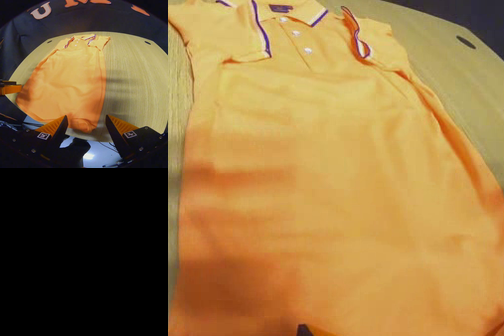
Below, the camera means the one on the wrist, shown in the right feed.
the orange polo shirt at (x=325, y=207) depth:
24 cm.
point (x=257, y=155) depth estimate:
25 cm.
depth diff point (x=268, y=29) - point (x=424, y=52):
-14 cm.
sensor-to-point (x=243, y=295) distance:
17 cm.
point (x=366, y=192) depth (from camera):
26 cm.
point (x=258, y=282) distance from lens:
18 cm.
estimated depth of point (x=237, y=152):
24 cm.
